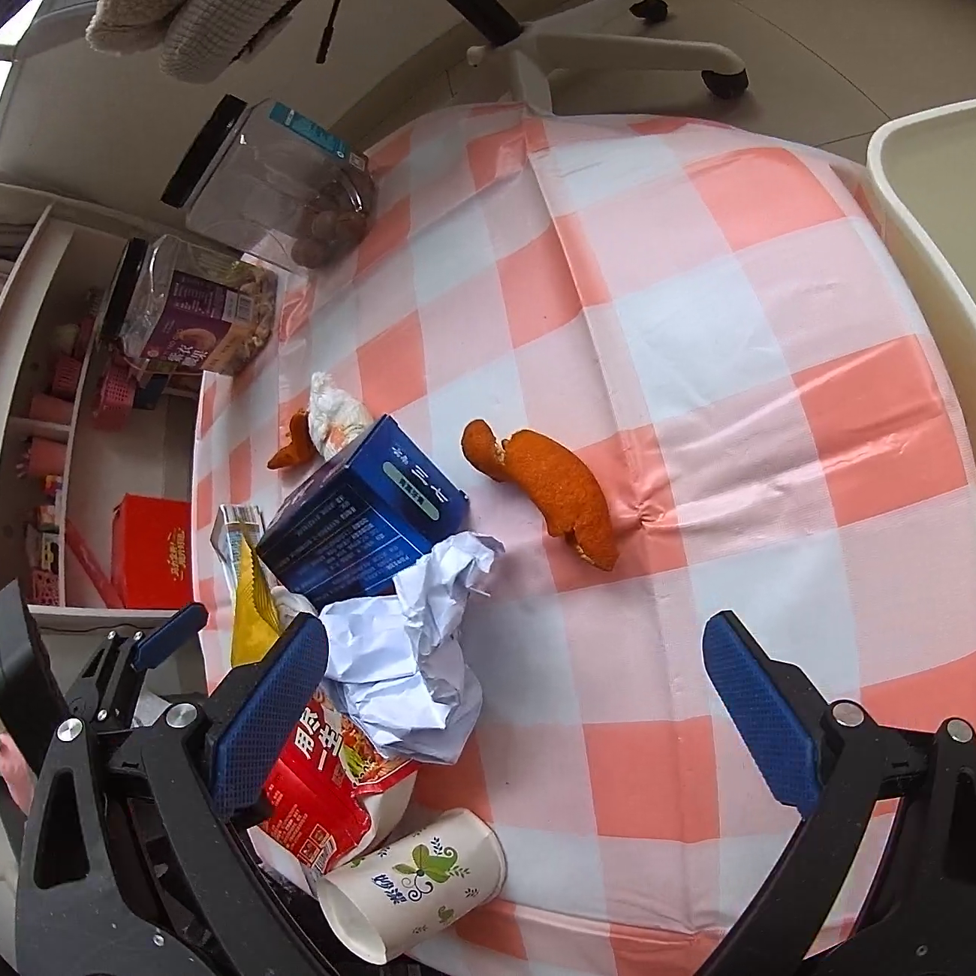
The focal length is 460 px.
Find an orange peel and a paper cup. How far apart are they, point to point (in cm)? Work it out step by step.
Orange peel: at (556, 489), depth ≈ 16.3 cm
Paper cup: at (414, 879), depth ≈ 14.7 cm
Gap in the image plane ≈ 18.3 cm
Depth gap = 16.3 - 14.7 = 1.6 cm
Distance = √(gap in the image plane² + depth gap²) = √(18.3² + 1.6²) = 18.4 cm
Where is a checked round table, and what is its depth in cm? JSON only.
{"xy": [706, 316], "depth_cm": 15.9}
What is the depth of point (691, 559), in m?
0.156
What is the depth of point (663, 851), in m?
0.141
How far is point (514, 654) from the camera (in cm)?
19.2
